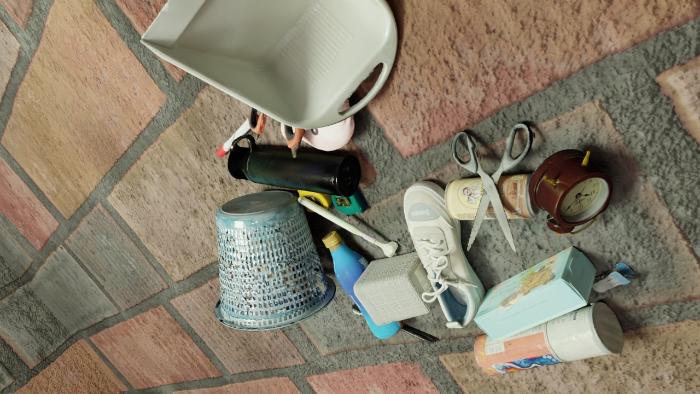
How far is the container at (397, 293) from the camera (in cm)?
84.7
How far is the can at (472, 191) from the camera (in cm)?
67.8
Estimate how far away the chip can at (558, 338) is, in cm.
75.9
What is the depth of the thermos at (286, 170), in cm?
84.3
